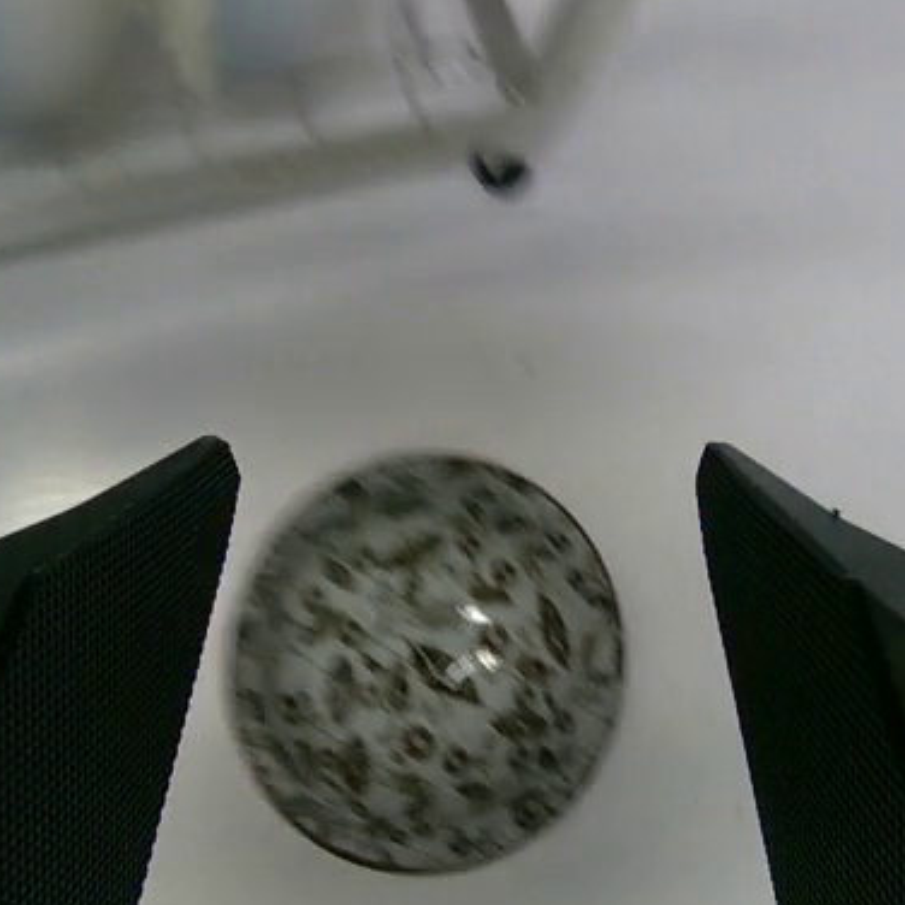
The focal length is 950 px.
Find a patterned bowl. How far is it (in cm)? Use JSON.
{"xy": [424, 658], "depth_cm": 30.9}
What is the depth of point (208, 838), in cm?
29.6
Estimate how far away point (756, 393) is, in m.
0.39
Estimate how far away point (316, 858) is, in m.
0.30
